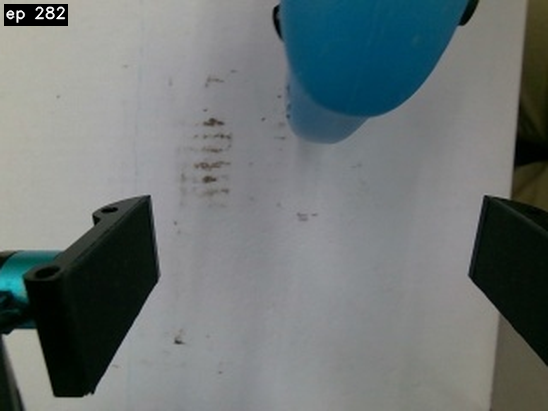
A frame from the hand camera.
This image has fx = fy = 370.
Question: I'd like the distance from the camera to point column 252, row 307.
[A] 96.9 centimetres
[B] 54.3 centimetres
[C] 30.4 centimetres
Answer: C

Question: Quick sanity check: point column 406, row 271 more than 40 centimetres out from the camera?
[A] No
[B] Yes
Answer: A

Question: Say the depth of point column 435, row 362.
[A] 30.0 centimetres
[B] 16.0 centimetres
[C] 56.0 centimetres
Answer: A

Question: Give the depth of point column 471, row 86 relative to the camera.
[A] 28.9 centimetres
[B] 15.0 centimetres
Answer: A

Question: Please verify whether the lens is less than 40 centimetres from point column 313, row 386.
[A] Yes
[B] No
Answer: A

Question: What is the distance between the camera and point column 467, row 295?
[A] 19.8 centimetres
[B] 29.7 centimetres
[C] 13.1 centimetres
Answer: B

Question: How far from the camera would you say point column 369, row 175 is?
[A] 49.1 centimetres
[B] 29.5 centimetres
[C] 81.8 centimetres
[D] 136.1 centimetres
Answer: B

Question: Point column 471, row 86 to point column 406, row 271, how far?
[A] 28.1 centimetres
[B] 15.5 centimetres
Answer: B

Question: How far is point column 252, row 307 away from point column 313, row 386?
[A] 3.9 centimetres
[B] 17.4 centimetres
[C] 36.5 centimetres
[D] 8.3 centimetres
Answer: D

